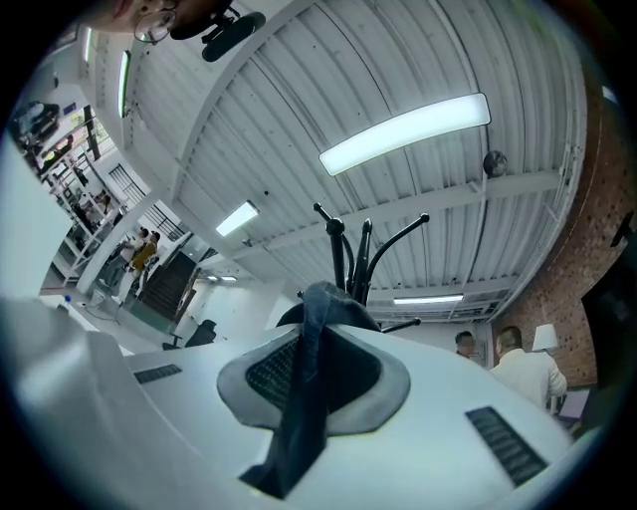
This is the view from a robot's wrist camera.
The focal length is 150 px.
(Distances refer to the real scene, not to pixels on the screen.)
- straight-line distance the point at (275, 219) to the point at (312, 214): 66.6 cm
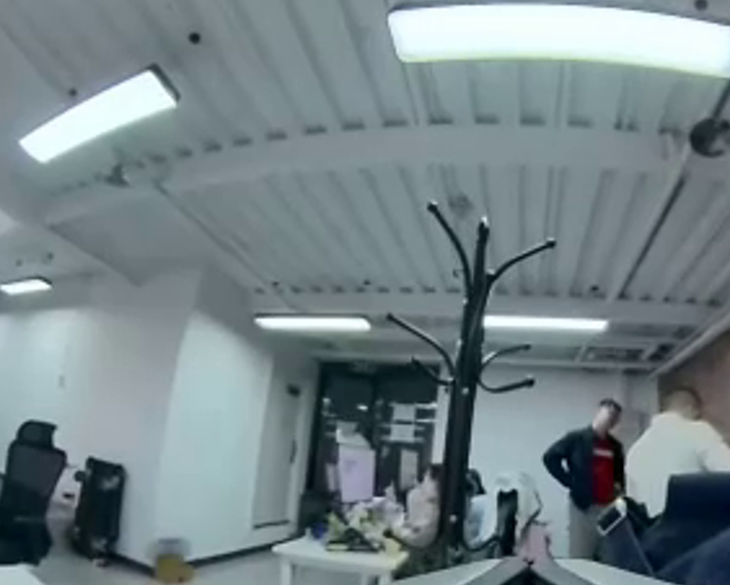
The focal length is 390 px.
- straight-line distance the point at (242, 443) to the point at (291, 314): 155.9 cm
